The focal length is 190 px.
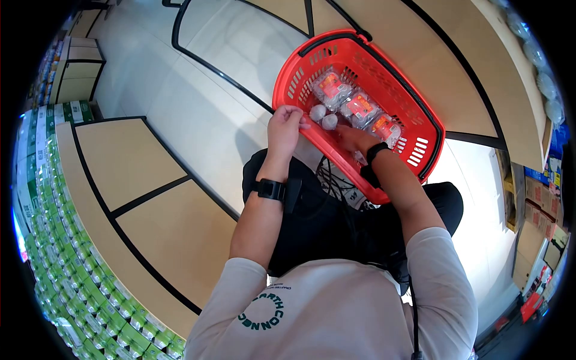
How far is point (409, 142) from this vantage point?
53.4cm

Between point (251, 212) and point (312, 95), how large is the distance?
1.786ft

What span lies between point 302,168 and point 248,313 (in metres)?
0.358

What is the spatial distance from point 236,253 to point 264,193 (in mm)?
141

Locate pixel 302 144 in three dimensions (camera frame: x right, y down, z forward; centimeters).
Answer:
(3.7, -18.0, 79.2)

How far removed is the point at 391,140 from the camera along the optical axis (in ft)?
1.855

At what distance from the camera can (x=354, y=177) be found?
1.510 feet

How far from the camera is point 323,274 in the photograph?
0.312m

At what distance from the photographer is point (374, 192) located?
1.539 feet

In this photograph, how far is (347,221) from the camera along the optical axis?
38.9 centimetres

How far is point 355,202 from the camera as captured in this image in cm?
81.8

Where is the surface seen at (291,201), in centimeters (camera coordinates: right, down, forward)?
(-0.4, 2.9, 35.3)

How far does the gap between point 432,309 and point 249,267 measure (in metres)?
0.329

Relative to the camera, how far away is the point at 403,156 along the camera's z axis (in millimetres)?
544

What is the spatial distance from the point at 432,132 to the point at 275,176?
45.4 centimetres

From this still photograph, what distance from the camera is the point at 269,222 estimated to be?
0.361 meters

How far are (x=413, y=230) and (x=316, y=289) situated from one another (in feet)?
0.659

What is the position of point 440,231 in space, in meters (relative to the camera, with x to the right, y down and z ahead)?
(0.246, 0.076, 0.231)
